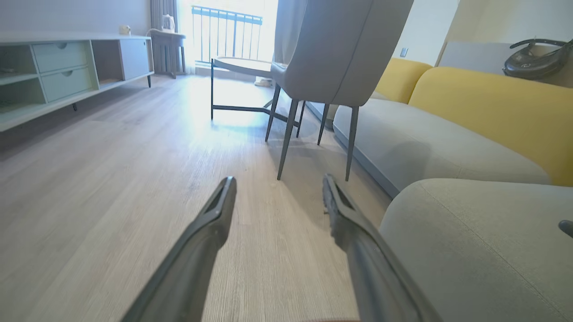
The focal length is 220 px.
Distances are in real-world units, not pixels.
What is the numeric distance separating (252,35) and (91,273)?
12.742ft

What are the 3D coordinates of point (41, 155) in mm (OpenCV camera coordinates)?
(-1231, 13, 1056)

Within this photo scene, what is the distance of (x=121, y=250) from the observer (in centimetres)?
67.4

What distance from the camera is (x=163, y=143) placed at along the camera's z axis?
1345 millimetres

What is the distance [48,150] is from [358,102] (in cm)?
162.2

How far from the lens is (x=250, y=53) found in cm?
376.4

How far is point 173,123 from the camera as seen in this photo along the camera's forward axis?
65.15 inches

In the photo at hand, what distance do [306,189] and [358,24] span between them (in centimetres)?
73.9

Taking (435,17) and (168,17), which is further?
(168,17)

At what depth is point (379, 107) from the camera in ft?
4.68

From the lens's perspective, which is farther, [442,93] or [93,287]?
[442,93]

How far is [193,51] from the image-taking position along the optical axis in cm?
344.3

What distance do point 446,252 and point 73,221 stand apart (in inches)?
44.66

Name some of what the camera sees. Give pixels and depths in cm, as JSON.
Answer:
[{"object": "small table", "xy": [241, 66], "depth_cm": 143.2}]

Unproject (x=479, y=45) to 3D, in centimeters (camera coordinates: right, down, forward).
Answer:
(156.9, -86.6, 169.0)

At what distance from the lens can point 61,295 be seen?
0.53m

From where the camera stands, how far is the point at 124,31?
83.27 inches
